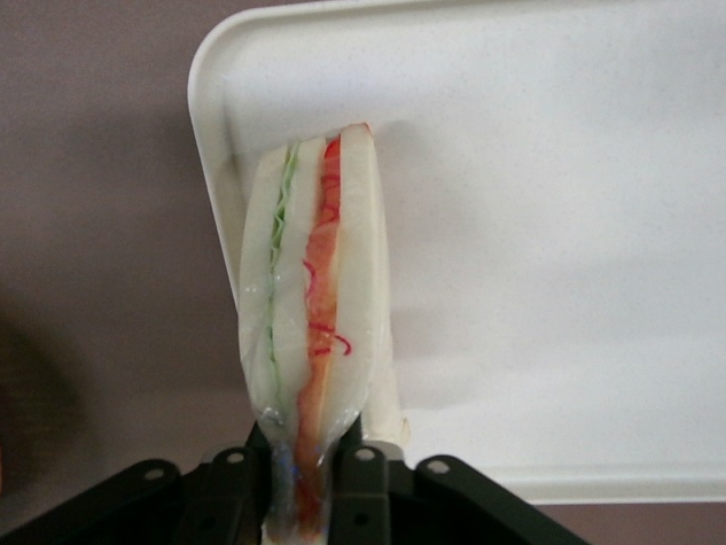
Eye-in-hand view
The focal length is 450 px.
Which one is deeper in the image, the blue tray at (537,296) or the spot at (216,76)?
I can't spot any blue tray.

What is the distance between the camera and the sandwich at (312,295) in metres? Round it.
The distance from the camera to the sandwich at (312,295) is 0.13m.

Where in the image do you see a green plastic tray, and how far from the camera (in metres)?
I can't spot any green plastic tray.

